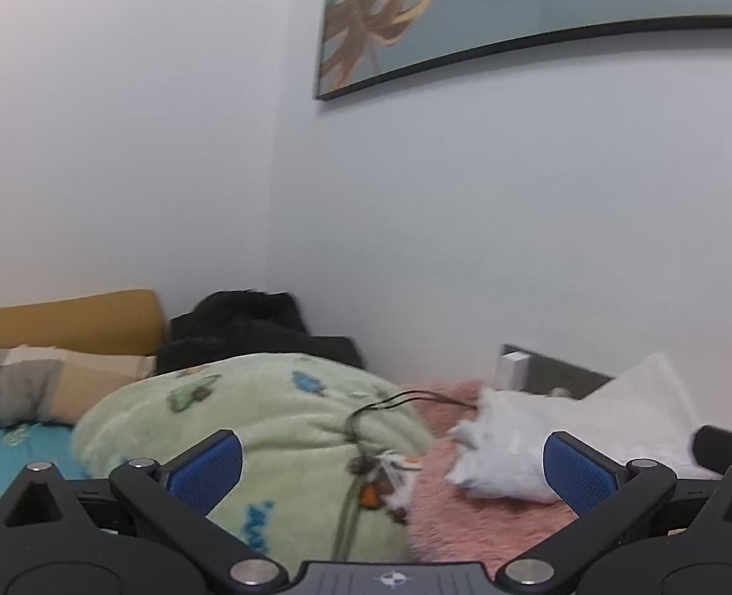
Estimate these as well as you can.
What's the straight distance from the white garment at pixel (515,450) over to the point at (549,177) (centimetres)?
45.2cm
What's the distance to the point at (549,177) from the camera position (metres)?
0.669m
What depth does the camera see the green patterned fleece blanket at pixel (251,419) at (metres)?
0.585m
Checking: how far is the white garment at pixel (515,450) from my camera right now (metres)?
0.393m
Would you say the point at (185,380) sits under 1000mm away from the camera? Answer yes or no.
yes
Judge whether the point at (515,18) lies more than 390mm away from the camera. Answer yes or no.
yes
